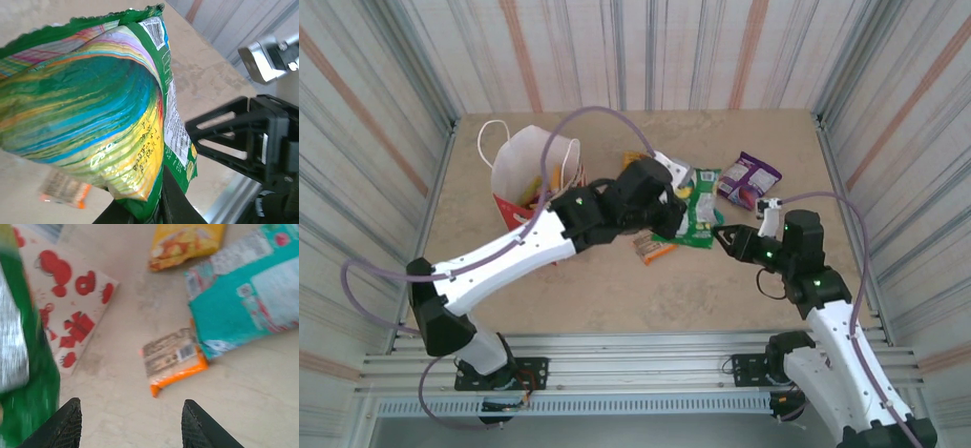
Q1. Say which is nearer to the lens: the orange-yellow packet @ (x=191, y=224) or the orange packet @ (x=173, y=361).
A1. The orange packet

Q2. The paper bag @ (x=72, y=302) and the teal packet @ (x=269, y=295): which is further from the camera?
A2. The paper bag

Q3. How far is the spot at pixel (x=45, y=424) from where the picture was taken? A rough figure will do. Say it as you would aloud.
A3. Seven centimetres

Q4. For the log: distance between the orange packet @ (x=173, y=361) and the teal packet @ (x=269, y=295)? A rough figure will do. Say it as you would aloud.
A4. Thirteen centimetres

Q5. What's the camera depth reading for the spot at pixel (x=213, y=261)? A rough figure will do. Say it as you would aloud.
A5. Thirty centimetres

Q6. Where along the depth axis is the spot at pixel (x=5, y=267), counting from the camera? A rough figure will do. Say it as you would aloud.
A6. Seven centimetres

